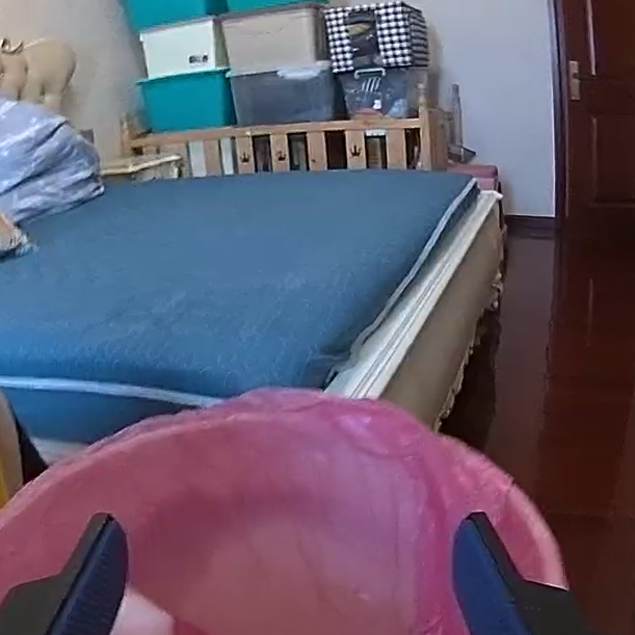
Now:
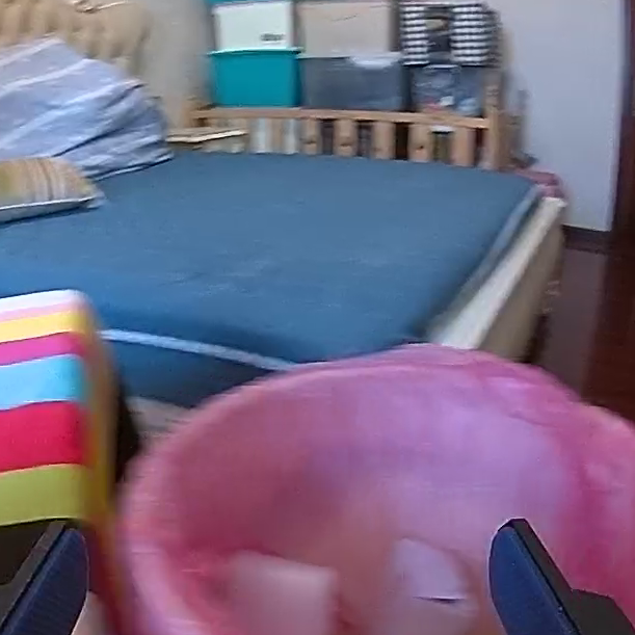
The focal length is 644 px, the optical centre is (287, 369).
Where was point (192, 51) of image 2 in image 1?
[122, 81]
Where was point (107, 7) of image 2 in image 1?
[29, 46]
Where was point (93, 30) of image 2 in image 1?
[18, 71]
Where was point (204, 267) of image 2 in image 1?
[123, 306]
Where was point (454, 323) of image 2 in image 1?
[381, 336]
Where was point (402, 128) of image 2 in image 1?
[337, 136]
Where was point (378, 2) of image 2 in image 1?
[302, 12]
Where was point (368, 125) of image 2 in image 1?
[302, 137]
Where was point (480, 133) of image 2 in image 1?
[413, 133]
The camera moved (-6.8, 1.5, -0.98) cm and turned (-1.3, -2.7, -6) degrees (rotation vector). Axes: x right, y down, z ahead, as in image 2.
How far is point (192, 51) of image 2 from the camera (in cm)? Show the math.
Same point in image 1: (122, 81)
Lens distortion: too large to triangulate
Depth ≈ 335.8 cm
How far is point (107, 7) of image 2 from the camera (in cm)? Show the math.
Same point in image 1: (29, 46)
Lens distortion: too large to triangulate
Depth ≈ 267.2 cm
